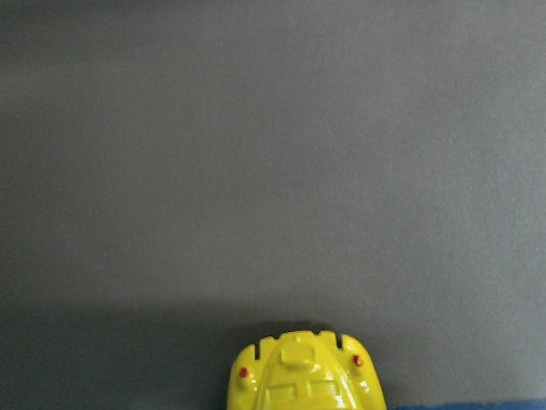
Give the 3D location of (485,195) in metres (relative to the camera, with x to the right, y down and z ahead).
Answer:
(0.066, -0.003, 0.156)

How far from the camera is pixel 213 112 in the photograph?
0.15 meters

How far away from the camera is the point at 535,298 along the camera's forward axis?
16.1 cm

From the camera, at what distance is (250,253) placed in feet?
0.53

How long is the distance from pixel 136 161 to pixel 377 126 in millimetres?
76

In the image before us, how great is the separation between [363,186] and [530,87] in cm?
5.8

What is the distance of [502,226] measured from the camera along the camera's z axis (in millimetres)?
157

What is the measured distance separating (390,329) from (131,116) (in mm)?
106

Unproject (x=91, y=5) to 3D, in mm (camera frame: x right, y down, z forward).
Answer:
(-55, -60, 149)

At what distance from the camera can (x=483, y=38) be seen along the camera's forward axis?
0.488 feet

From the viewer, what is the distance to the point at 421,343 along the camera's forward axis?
164mm

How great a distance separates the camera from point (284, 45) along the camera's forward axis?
5.91 inches

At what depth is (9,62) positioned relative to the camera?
153mm

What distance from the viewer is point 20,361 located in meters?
0.17

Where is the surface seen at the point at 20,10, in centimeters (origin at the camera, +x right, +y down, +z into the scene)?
(-7.7, -5.9, 15.0)

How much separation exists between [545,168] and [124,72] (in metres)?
0.13

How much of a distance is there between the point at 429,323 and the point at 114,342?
0.335 ft
